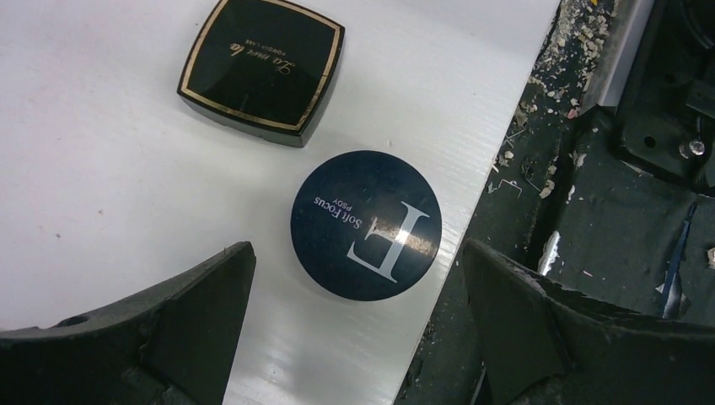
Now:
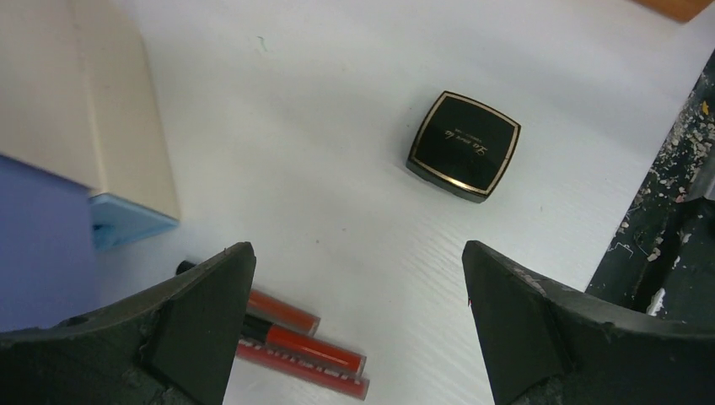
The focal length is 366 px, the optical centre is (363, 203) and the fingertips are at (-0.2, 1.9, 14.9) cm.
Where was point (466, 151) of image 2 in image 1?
[263, 71]
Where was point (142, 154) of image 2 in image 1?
out of view
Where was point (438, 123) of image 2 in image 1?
[219, 35]
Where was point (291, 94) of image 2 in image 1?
out of view
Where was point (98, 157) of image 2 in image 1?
out of view
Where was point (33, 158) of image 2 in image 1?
out of view
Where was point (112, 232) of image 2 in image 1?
out of view
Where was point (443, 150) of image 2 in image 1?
[229, 73]
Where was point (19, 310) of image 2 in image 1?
out of view
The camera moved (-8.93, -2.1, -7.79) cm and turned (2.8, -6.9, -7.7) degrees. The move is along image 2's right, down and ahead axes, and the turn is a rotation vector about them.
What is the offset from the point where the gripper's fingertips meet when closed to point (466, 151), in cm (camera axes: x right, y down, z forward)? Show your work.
In image 1: (263, 71)
Lens distortion: small
With the camera's turn undone = (263, 71) rotated by (-2.8, 6.9, 7.7) degrees = (327, 85)
Disparity in x = 327 - 466 = -139 px
Pixels from centre = 327 - 363 = -36 px
Depth = (focal length · move right - pixels from centre · move ahead) / disparity = (366 · (-8.93) - (-36) · (-7.79)) / (-139) = (-3268.38 - 280.44) / (-139) = -3548.82 / (-139) = 25.5 cm
Right of the camera = (x - centre x) · depth / focal length = (466 - 363) · 25.5 / 366 = 7.2 cm
Down from the camera = (y - centre y) · depth / focal length = (151 - 203) · 25.5 / 366 = -3.6 cm
From the fingertips = (right, down, depth) - fingertips = (7.2, -3.6, 25.5) - (-0.2, 1.9, 14.9) = (7.4, -5.5, 10.6) cm
Would closing now pinch that exact spot? no
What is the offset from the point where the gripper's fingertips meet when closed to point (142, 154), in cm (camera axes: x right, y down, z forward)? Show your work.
In image 1: out of view, so can't triangulate
Depth ≈ 23.8 cm
Right of the camera ≈ -14.6 cm
Down from the camera ≈ -3.2 cm
From the fingertips = (right, down, depth) - fingertips = (-14.6, -3.2, 23.8) - (-0.2, 1.9, 14.9) = (-14.4, -5.1, 8.9) cm
Would closing now pinch that exact spot? no
